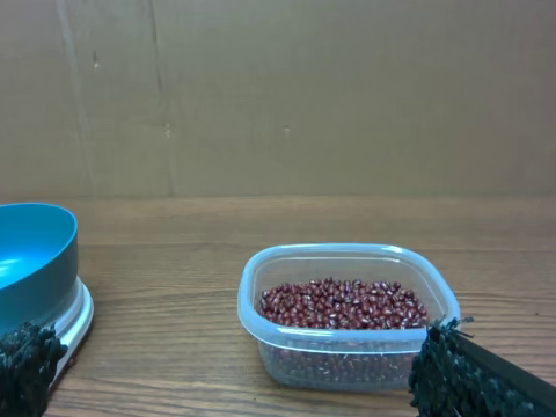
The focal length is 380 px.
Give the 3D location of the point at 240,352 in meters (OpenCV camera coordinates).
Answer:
(-0.034, 0.127, 0.330)

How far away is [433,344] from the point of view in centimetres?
9.4

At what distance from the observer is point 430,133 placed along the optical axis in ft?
2.000

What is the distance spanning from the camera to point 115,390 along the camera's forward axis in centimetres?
29.0

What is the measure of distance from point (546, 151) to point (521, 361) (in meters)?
0.427

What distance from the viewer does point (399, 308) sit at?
12.49 inches

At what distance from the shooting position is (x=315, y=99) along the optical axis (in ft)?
1.912

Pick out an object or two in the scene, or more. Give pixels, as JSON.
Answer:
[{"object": "clear rectangular plastic tub", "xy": [338, 336]}]

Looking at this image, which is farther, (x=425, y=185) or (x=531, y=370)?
(x=425, y=185)

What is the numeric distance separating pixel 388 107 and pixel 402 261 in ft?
1.061

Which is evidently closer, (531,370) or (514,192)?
(531,370)

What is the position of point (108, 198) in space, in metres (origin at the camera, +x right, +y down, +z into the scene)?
(-0.299, -0.017, 0.635)

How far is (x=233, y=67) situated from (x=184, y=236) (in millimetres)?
263

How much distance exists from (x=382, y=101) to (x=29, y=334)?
58.3 cm

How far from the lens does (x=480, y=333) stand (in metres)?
0.358

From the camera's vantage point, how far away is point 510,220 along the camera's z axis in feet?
1.855

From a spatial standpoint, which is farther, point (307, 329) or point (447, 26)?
point (447, 26)

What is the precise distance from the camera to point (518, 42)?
0.557m
